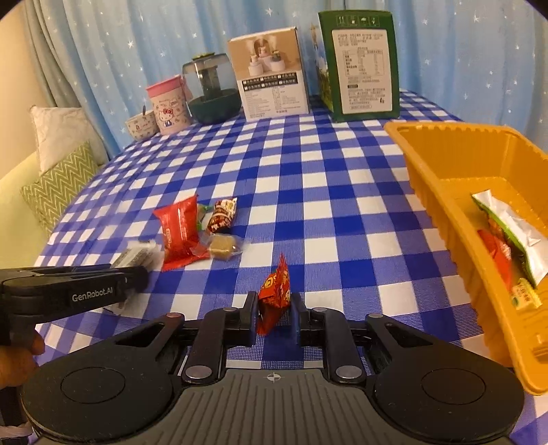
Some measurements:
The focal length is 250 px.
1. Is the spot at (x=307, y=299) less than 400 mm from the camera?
Yep
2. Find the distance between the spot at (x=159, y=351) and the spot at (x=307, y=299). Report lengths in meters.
It comes to 0.138 m.
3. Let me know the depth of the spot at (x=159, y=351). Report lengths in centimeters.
6.4 cm from the camera.
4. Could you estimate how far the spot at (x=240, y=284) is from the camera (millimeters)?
209 mm.
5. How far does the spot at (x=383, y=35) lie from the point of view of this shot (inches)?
11.4 in, roughly.
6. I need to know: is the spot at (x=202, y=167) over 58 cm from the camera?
Nope
